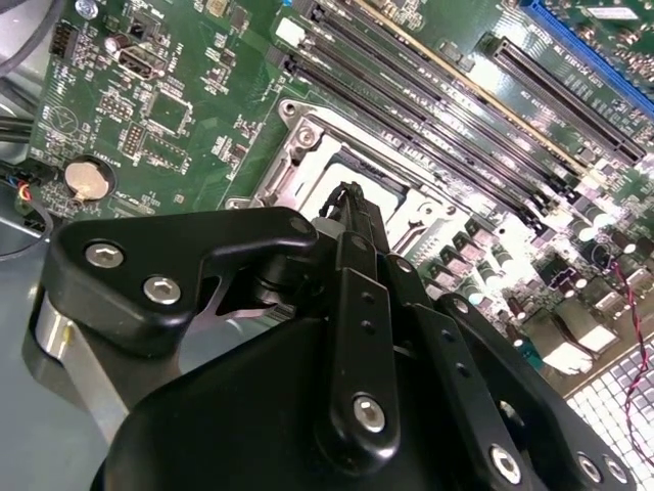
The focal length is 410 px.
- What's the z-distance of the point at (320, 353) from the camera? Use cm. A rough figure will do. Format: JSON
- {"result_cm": 8}
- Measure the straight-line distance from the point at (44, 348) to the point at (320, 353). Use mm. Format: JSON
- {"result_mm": 53}
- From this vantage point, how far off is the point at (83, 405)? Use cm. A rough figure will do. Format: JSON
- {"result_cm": 8}
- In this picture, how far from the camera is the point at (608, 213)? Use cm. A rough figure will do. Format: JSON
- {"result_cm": 21}
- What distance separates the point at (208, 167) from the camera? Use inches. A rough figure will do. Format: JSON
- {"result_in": 8}
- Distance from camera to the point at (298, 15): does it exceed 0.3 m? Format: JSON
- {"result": false}
